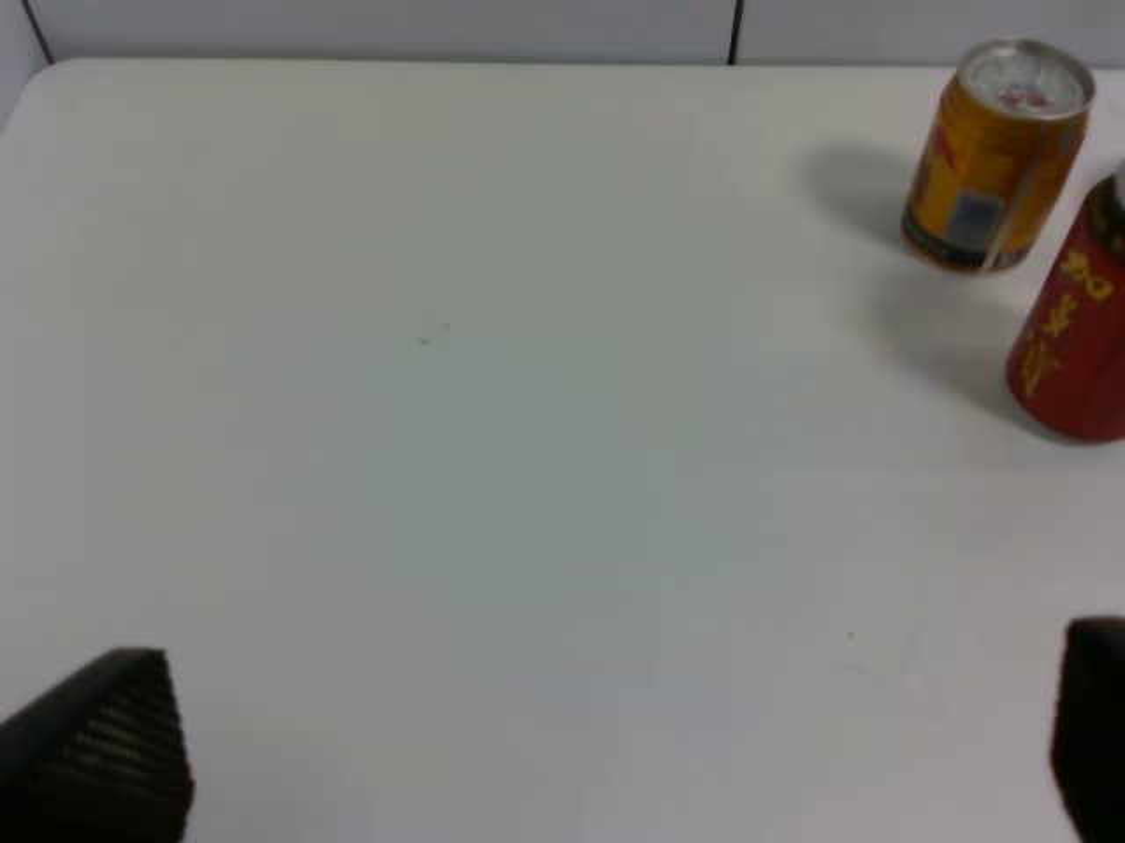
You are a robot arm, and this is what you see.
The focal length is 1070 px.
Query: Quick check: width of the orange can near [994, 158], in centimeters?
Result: 6.0
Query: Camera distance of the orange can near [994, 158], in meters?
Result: 0.454
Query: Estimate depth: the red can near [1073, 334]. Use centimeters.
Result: 40.3
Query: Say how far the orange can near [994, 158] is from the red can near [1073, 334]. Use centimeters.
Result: 9.3
